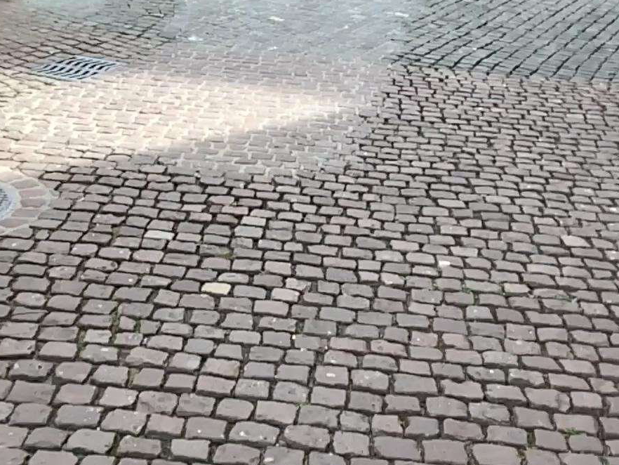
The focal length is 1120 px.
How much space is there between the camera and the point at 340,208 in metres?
4.54

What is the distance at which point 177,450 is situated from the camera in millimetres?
2700

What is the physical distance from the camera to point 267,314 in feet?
11.5

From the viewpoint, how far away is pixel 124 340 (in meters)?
3.25

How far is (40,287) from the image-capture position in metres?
3.55

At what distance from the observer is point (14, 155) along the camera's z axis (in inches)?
192

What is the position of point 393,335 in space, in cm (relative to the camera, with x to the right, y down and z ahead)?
(25, 31, 343)

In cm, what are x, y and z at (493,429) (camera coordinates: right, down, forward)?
(46, 50, 292)

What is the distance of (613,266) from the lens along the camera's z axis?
13.6 feet

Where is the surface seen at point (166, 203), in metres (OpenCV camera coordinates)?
(-0.57, -0.12, 4.43)

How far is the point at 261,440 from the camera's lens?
9.11ft

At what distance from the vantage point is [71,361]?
122 inches
